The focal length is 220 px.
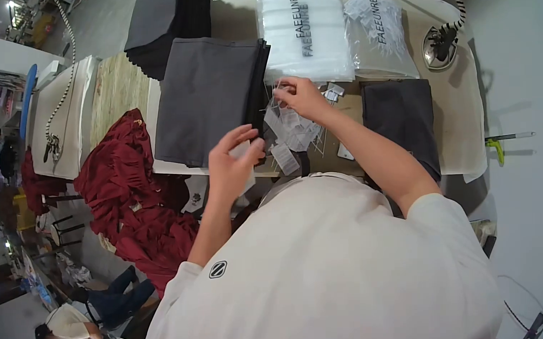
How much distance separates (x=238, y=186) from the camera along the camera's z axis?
376mm

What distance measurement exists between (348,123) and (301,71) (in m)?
0.333

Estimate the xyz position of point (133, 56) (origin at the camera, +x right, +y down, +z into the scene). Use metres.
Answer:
(-0.503, -0.400, 0.607)

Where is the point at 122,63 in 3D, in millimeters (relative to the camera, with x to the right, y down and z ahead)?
(-838, -581, 924)

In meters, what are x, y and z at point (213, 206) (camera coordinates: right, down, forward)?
(-0.101, 0.066, 0.379)

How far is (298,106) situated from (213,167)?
210 mm

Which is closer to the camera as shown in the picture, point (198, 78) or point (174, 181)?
point (198, 78)

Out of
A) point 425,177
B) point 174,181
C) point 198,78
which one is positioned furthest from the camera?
point 174,181

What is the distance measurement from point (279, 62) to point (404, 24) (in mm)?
533

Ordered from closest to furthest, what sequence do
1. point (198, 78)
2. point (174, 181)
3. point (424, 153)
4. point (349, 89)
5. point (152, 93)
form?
point (198, 78), point (424, 153), point (349, 89), point (152, 93), point (174, 181)

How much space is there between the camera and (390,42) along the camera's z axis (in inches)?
23.37

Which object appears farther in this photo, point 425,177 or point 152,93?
point 152,93

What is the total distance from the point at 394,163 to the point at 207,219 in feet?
1.190

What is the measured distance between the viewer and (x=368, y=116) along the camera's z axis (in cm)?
63.1

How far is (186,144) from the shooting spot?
0.532m

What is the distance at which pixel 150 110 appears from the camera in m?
0.826

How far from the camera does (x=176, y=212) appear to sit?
957 mm

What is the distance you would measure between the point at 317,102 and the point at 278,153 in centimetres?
29.8

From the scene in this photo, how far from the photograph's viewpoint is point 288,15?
2.185 ft

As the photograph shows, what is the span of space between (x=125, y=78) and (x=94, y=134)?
0.400 metres

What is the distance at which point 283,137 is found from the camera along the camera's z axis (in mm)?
686

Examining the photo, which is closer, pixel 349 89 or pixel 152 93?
pixel 349 89

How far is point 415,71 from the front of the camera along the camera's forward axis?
563 millimetres
